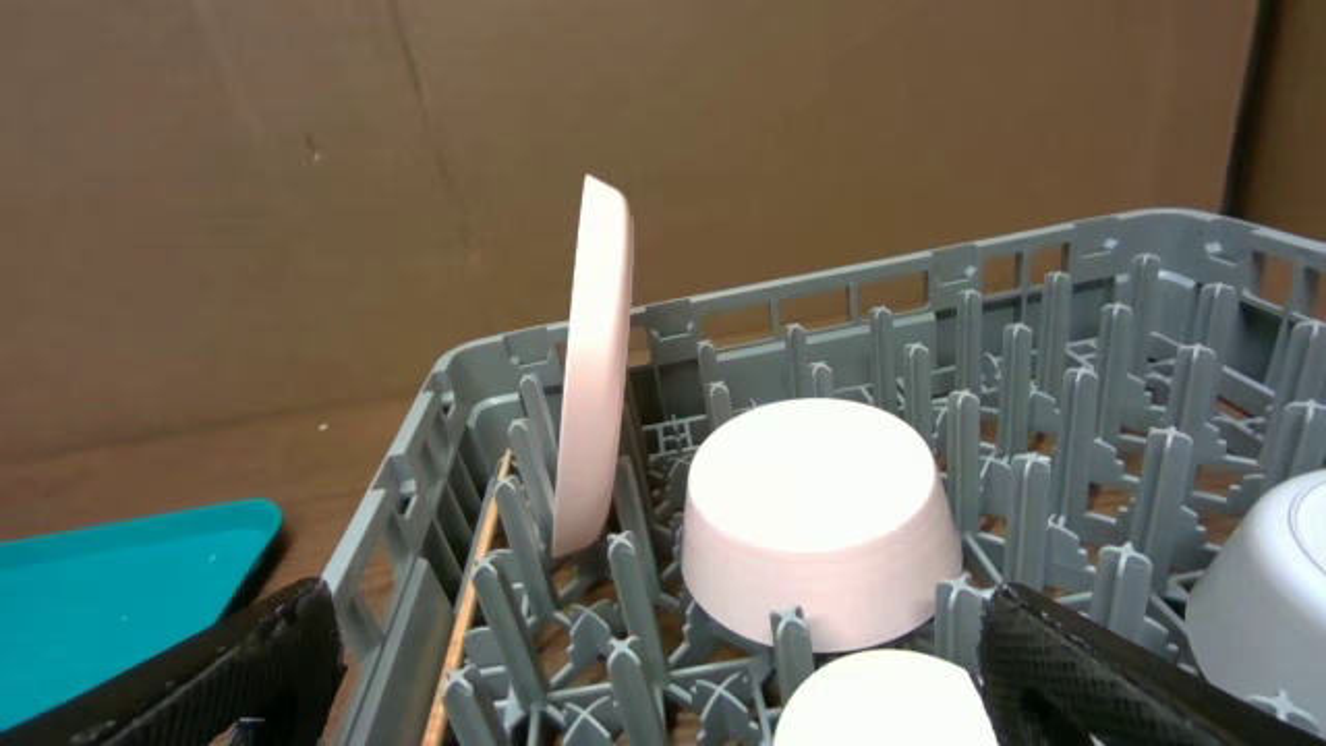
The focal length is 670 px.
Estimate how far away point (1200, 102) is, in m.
0.563
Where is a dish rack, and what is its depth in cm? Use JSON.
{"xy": [1103, 444], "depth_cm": 34.2}
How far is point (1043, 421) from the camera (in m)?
0.393
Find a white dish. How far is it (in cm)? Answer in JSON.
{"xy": [606, 255], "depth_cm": 26.1}
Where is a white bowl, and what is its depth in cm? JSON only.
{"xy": [821, 535], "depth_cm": 23.9}
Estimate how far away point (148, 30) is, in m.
0.507
